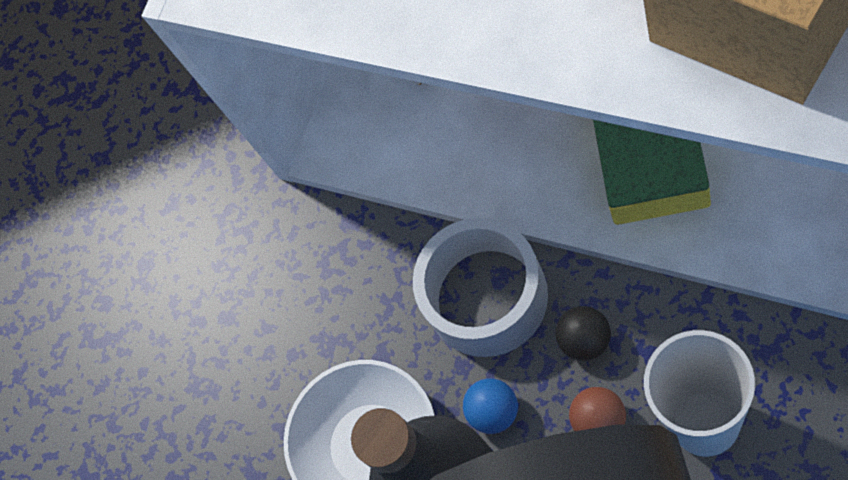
Input: Looking at the ball near <490, 406>, how wide is it in millimeters? Use a full sentence.
Output: Measured across, the ball near <490, 406> comes to 38mm.
Input: How far does the cup near <700, 390> lie from the point of view of this shot in millimeters? Use a full sentence.
Output: The scene depth at the cup near <700, 390> is 915mm.
